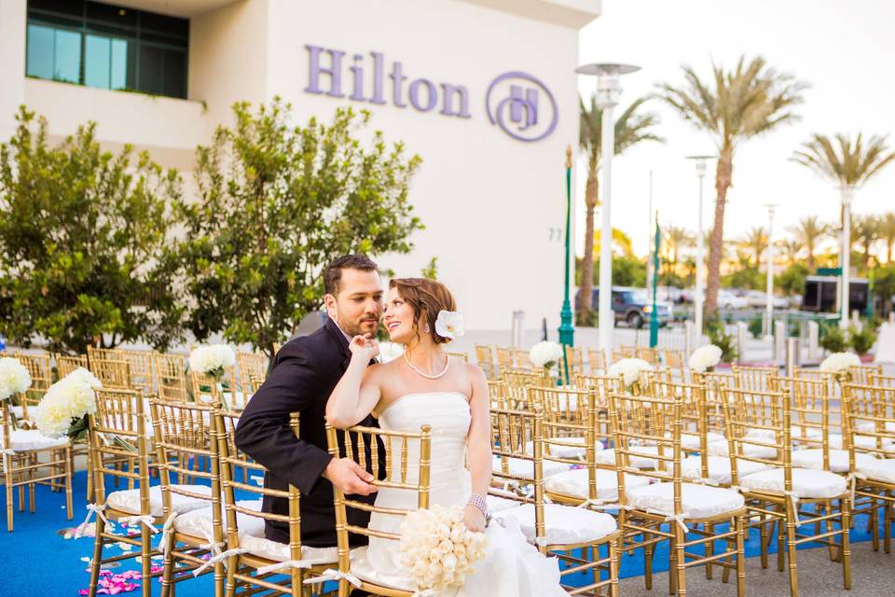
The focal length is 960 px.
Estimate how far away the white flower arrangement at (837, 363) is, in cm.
810.2
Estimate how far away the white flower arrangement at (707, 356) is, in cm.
869.5
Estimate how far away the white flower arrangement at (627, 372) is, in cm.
729.3
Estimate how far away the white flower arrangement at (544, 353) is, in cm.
925.8
